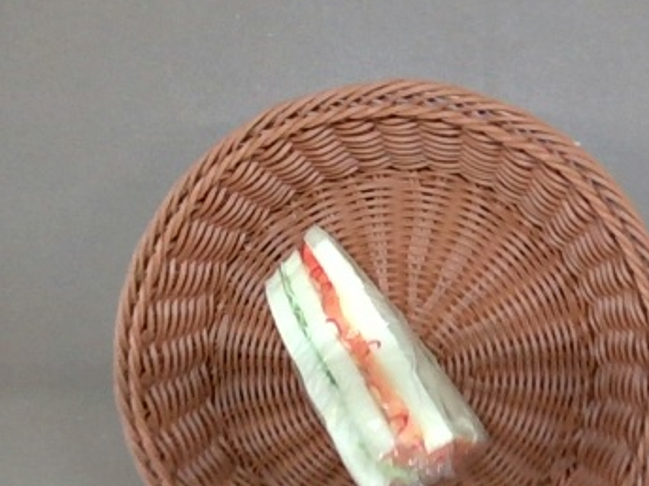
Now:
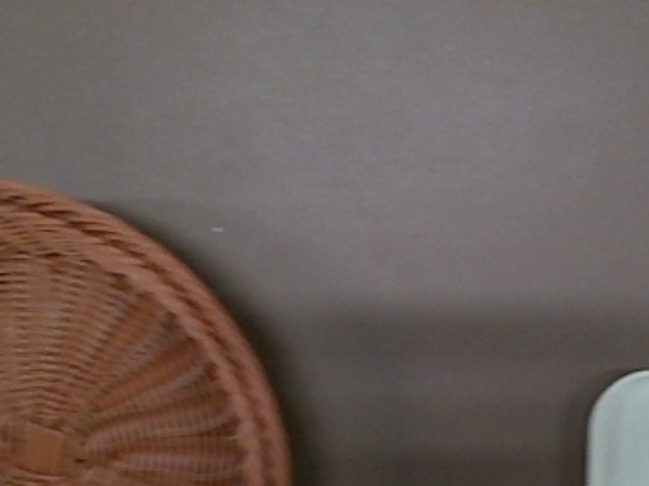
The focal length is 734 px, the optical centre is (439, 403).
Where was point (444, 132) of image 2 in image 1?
out of view
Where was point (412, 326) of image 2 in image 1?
out of view
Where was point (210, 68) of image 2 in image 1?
out of view
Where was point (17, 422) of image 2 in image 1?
hidden
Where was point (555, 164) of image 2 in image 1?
out of view
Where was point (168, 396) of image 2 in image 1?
[526, 311]
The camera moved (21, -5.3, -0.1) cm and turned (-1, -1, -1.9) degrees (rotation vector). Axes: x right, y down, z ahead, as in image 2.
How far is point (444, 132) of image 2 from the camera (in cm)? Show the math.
Match in image 1: out of view, so can't triangulate
Depth by eye ≈ 38.7 cm
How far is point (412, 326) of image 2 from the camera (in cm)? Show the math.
Match in image 1: out of view, so can't triangulate
Depth by eye ≈ 41.3 cm
